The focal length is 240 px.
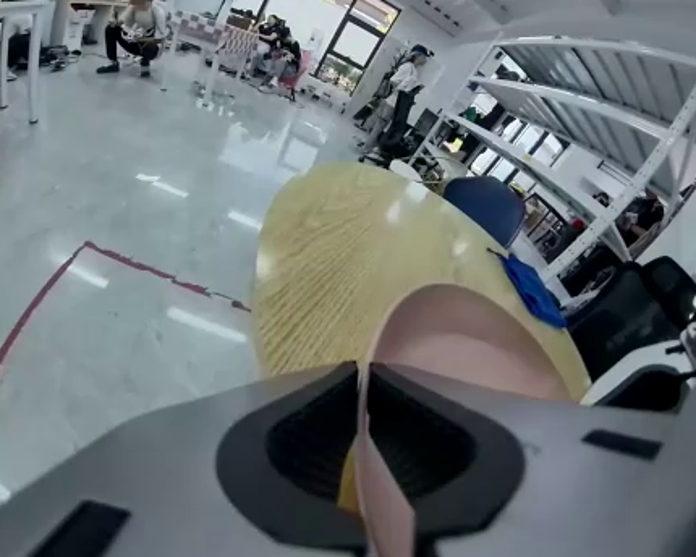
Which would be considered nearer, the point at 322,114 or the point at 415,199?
the point at 415,199

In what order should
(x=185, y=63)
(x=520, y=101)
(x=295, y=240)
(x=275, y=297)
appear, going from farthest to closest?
(x=185, y=63) → (x=520, y=101) → (x=295, y=240) → (x=275, y=297)

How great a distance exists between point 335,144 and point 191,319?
2.77m

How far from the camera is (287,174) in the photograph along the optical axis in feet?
5.85

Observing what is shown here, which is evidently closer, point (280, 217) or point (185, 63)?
point (280, 217)

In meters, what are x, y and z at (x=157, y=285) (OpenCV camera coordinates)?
(-0.706, 0.046, 0.795)

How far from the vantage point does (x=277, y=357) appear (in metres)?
0.13

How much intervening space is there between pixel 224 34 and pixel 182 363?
8.032 feet

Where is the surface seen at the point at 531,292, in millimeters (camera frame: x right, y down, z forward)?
(331, 34, 382)

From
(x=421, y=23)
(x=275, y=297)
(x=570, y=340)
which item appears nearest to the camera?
(x=275, y=297)

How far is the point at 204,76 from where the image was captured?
241.2cm

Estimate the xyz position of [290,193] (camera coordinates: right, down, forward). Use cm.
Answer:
(-5.8, -8.3, 23.0)

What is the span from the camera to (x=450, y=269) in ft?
0.98

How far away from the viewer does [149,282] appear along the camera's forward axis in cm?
78.4

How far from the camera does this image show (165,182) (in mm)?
1109

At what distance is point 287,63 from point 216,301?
3.90m

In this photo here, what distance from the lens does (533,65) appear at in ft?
4.39

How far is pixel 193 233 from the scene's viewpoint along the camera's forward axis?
1.02 meters

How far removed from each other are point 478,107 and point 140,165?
20.541 feet

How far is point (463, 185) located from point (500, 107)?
5.933ft

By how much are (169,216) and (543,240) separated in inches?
239.06

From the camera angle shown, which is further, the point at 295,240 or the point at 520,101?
the point at 520,101

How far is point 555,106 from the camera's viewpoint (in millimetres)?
1010
